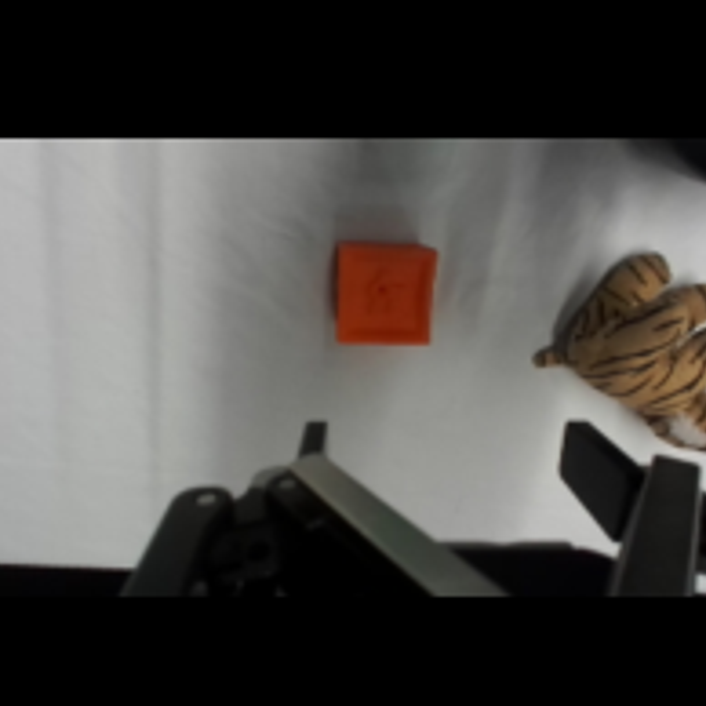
Looking at this photo, would you say pixel (x=653, y=165) is nearer to the camera than pixel (x=376, y=296)? Nope
what is distance of pixel (x=605, y=245) to the camera
(Unit: m) Reply in plain English. Approximately 0.303 m.
Is pixel (x=147, y=231) in excess of 0.1 m from the lens? Yep
What is the distance between pixel (x=653, y=165) and pixel (x=376, y=296), measured point to point in m? Reply in plain English. It's about 0.207 m.
Checking: how far is pixel (x=445, y=165) from my camera right now in m? Reply in plain English. Looks like 0.284 m.
